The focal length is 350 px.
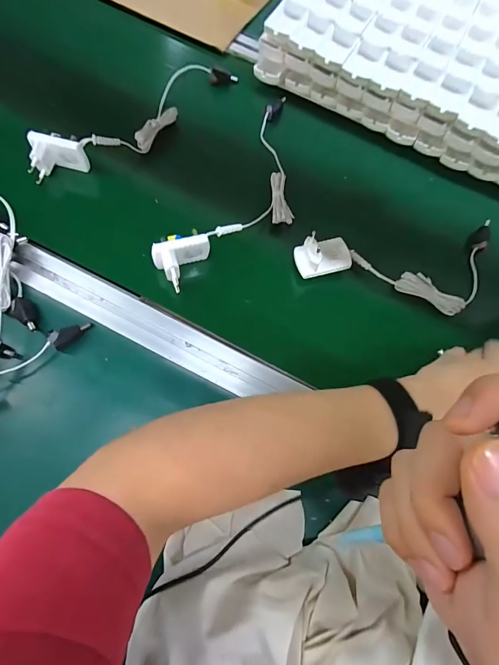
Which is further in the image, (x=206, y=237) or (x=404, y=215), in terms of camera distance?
(x=404, y=215)

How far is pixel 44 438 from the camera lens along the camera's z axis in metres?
0.36

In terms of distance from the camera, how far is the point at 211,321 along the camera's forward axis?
410 millimetres

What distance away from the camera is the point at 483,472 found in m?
0.11

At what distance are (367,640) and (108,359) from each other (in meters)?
0.32

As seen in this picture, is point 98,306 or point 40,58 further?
point 40,58

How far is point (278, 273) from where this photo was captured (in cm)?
42.6

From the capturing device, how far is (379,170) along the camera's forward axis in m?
0.50

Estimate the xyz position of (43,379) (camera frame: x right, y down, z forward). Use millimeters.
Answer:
(-208, 47, 350)

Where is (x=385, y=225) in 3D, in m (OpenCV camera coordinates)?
(0.198, -0.155, 0.505)

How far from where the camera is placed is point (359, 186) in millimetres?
507

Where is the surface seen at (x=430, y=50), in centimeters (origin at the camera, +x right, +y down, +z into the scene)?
(24.6, -38.3, 47.1)

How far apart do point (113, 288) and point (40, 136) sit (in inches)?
7.59

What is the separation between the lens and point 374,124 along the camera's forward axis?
18.53 inches

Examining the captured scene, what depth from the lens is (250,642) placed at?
23.2 centimetres

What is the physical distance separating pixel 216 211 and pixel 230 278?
0.12m

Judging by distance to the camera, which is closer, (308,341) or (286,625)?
(286,625)

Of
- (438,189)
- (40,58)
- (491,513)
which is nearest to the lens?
(491,513)

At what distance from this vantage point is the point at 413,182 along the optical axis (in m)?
0.48

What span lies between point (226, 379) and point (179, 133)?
0.34 meters

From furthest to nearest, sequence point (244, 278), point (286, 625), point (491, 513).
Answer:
point (244, 278) > point (286, 625) > point (491, 513)

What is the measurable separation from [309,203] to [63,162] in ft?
1.08

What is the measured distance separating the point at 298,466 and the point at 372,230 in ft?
1.31
